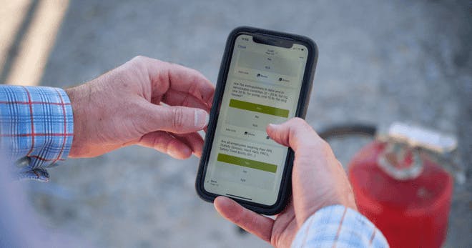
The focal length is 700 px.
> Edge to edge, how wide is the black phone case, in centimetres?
7.9 cm
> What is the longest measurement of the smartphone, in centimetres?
14.8 cm
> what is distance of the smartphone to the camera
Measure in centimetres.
60.3 cm
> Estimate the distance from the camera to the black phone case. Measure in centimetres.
60.5 cm
